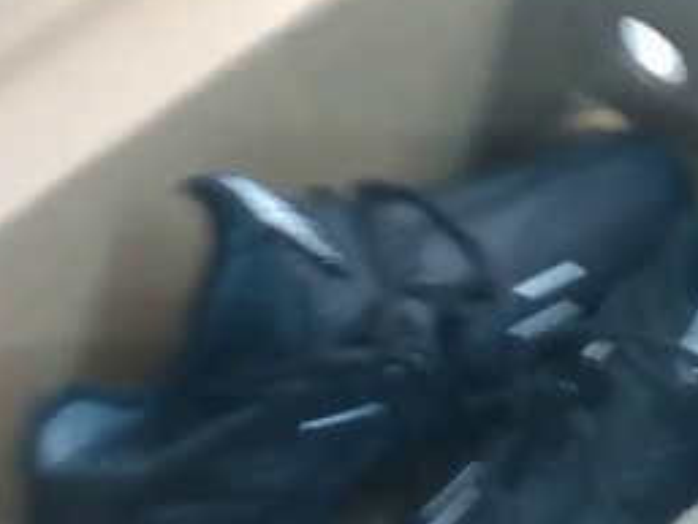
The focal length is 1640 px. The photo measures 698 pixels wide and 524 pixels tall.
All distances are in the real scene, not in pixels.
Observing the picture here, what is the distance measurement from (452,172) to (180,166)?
0.128 metres

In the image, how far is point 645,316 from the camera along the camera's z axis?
20.50 inches

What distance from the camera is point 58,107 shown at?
551 millimetres

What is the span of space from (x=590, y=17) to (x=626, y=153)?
0.062 meters

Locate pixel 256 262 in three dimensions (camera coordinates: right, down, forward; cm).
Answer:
(-2.7, 0.0, 48.8)

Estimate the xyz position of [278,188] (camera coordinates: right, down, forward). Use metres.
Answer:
(-0.024, -0.025, 0.554)

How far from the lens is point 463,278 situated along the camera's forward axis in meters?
0.522

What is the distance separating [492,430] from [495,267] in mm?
53

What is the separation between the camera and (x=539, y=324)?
0.531 meters

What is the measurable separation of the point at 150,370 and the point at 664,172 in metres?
0.189

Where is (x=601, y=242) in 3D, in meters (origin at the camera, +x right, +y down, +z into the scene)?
(0.085, -0.006, 0.549)

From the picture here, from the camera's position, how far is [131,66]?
0.555m

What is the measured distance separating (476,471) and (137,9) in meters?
0.213

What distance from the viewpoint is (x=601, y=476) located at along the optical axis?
478 mm

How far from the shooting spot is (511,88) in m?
0.613

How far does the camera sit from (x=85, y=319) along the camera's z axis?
0.530 meters

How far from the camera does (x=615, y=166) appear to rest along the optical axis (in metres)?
0.566

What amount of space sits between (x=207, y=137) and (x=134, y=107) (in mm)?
25
